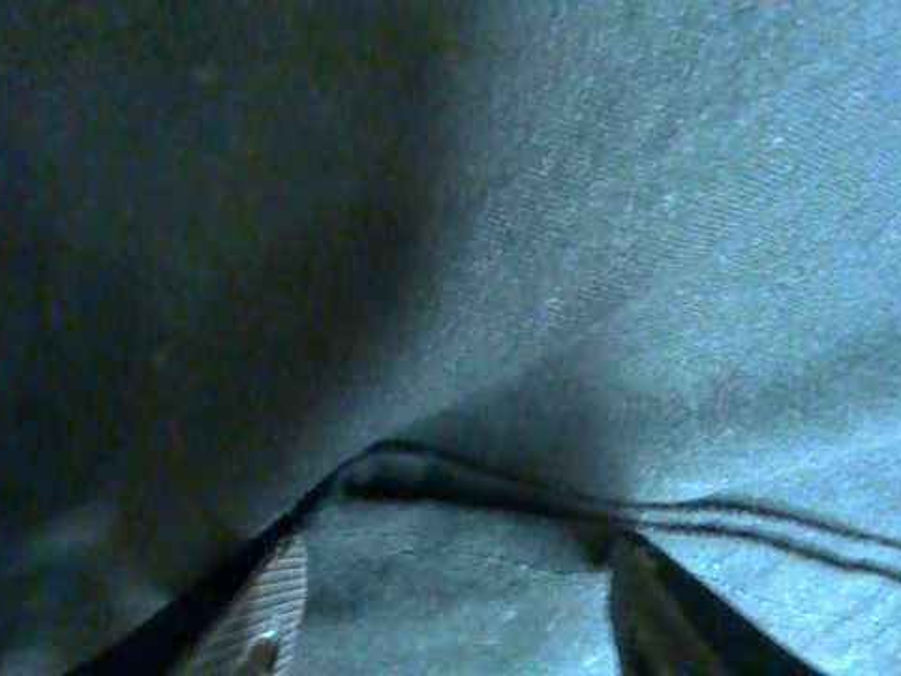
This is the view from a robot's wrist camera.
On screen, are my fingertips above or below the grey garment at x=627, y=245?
below
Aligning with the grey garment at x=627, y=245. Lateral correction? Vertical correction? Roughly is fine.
0.02 metres to the right and 0.05 metres up
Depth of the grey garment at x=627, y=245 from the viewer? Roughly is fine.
0.08 metres
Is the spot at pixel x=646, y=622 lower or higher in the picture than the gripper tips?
lower
